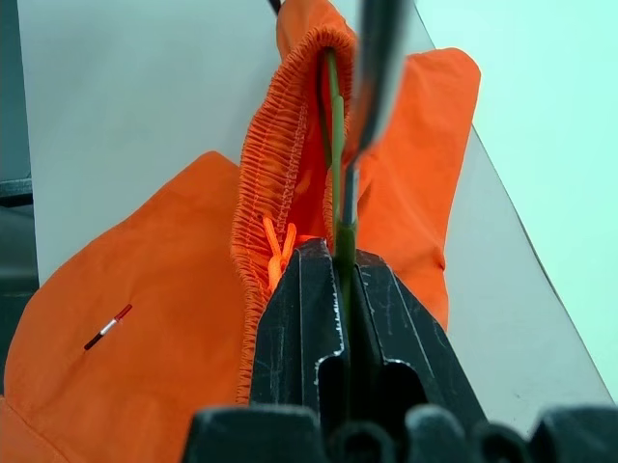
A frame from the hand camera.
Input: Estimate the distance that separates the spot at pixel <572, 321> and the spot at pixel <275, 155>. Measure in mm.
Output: Looks like 272 millimeters.
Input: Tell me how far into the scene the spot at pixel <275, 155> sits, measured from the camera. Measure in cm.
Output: Estimated at 14.3 centimeters.
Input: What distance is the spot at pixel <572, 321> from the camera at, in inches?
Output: I'd estimate 11.2 inches.
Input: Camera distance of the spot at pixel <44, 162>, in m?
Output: The depth is 0.275 meters.
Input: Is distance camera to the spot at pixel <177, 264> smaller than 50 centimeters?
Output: Yep
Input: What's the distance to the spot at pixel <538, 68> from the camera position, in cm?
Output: Its depth is about 35.7 centimeters.
